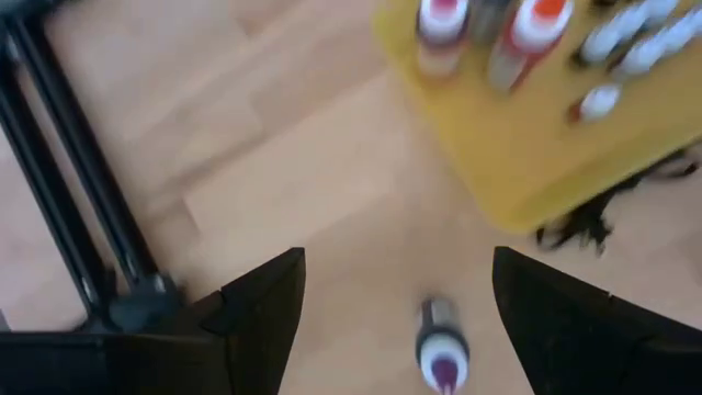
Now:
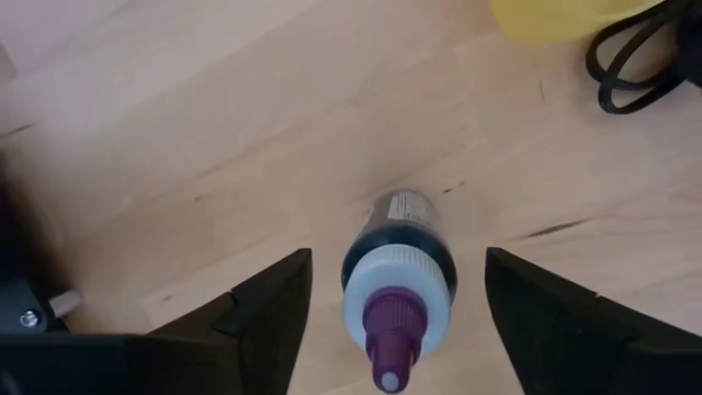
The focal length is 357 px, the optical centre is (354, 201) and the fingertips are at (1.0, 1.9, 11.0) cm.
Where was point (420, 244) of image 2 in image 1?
[451, 333]
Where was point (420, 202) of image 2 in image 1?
[446, 307]
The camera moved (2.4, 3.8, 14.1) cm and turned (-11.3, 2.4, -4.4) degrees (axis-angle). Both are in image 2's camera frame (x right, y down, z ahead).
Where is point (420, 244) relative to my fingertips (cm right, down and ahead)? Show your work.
Match in image 1: (451, 333)
Lens distortion: too large to triangulate
Depth by eye ~ 9.8 cm
Right of the camera = (x - centre x) * depth / focal length = (420 - 354) * 9.8 / 357 = 1.8 cm
Down from the camera = (y - centre y) * depth / focal length = (244 - 201) * 9.8 / 357 = 1.2 cm
Offset = (right, down, depth) - fingertips = (1.8, 1.2, 9.8) - (1.0, 1.9, 11.0) = (0.8, -0.7, -1.2) cm
Between the fingers? maybe
